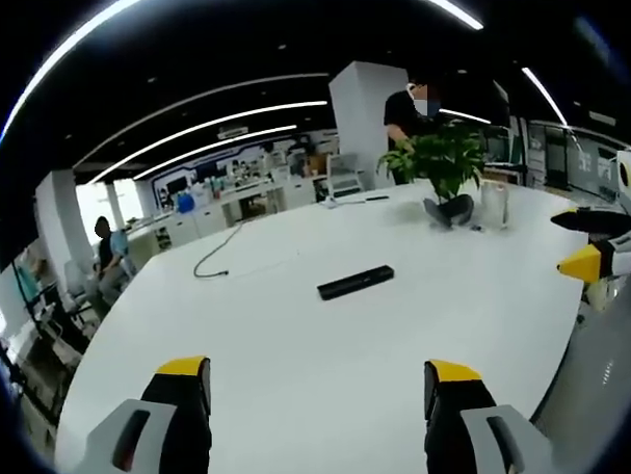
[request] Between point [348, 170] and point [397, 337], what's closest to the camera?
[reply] point [397, 337]
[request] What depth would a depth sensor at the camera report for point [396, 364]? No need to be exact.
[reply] 226 mm from the camera.
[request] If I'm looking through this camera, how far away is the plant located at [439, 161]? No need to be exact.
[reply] Roughly 572 mm.
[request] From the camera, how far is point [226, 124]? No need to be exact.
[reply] 4602 mm from the camera.
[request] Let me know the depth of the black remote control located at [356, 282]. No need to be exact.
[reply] Around 403 mm.
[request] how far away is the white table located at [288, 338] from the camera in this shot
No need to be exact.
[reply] It's about 311 mm away.
